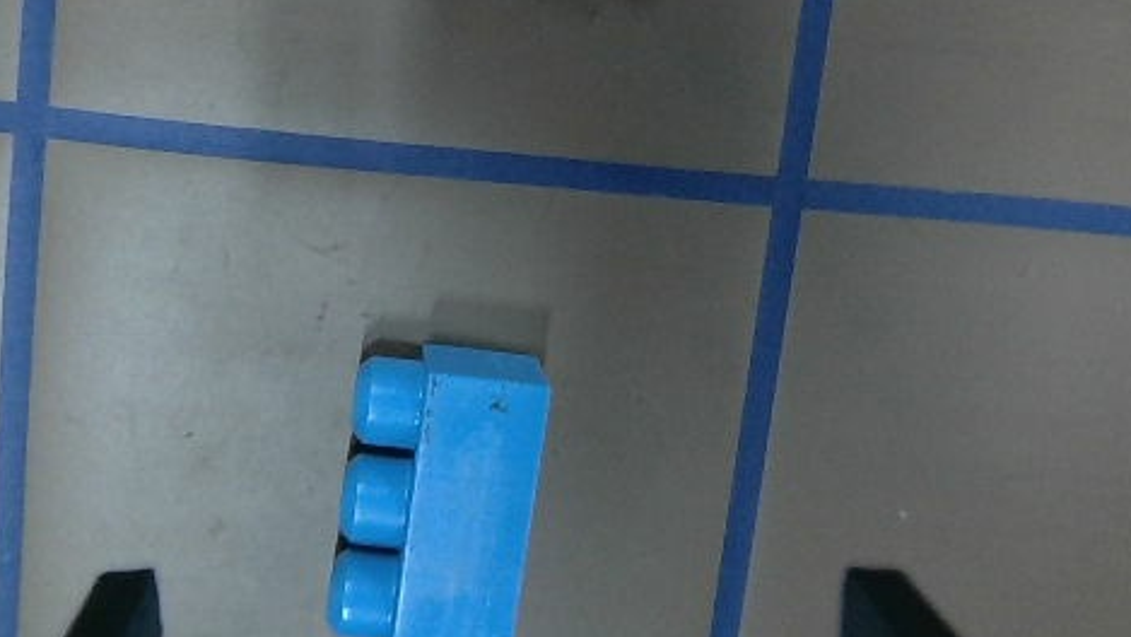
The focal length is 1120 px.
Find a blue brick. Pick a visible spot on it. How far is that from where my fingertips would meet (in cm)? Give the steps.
Where the fingertips would meet: at (507, 586), depth ≈ 16.0 cm
Blue brick: at (454, 416), depth ≈ 33.3 cm
Forward = object depth - fingertip depth = 33.3 - 16.0 = 17.3 cm
Right of the fingertips ≈ -0.2 cm
Down from the fingertips ≈ 1.1 cm
Distance = √(forward² + right² + down²) = √(17.3² + (-0.2)² + 1.1²) = 17.3 cm
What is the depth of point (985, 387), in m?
0.37
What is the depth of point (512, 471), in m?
0.34
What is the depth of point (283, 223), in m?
0.35
